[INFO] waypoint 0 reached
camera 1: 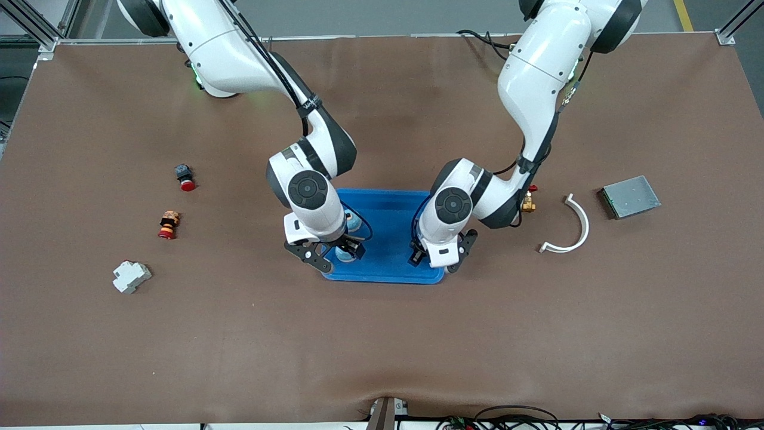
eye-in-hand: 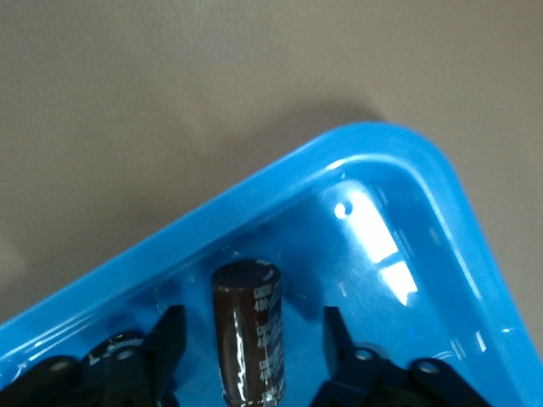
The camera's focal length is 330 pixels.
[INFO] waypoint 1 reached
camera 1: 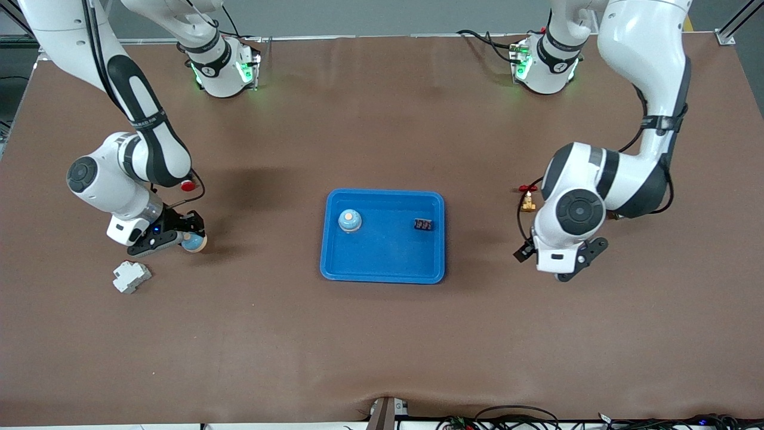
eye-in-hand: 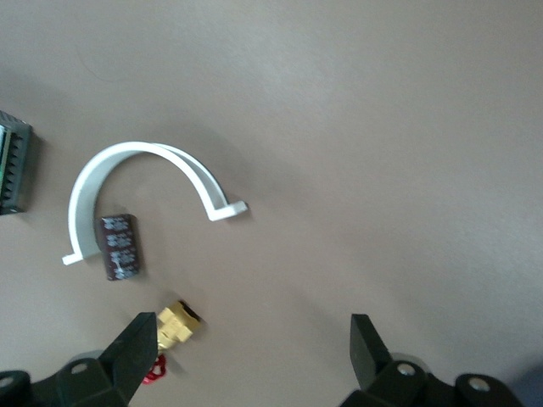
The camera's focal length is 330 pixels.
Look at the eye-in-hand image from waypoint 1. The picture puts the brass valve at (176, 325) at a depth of 30.7 centimetres.
